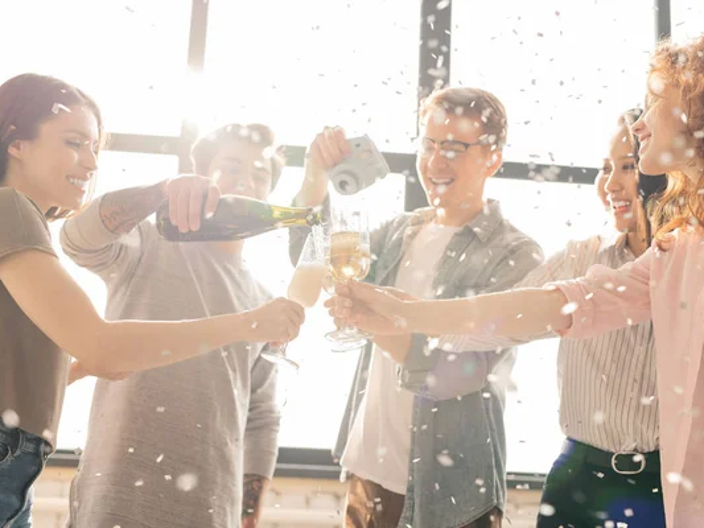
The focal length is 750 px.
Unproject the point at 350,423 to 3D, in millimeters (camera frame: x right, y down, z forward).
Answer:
(-3, 356, 1673)

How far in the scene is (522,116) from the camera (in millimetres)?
2652

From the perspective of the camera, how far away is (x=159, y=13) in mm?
2726

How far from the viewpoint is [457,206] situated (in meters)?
1.72

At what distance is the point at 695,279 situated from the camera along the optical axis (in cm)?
115

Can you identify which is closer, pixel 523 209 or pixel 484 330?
pixel 484 330

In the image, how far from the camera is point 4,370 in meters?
1.07

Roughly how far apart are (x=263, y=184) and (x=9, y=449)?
0.81m

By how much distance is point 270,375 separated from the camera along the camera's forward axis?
1687mm

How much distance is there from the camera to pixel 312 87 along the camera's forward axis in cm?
260

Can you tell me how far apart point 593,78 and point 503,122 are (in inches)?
48.3

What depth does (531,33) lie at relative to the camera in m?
2.75

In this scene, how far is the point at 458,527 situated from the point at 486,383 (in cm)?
29

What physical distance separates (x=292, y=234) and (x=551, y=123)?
1.34 meters

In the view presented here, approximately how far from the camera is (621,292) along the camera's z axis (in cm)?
125

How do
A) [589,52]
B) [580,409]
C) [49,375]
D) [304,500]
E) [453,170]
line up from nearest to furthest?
1. [49,375]
2. [580,409]
3. [453,170]
4. [304,500]
5. [589,52]

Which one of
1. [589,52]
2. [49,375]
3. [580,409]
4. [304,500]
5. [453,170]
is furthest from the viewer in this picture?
[589,52]

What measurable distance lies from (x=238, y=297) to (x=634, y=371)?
2.64 feet

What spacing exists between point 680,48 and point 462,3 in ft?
5.29

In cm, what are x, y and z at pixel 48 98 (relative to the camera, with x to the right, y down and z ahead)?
(-51, -28, 127)

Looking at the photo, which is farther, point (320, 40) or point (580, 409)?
point (320, 40)

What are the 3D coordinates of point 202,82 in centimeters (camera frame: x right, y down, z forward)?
(-52, -63, 260)
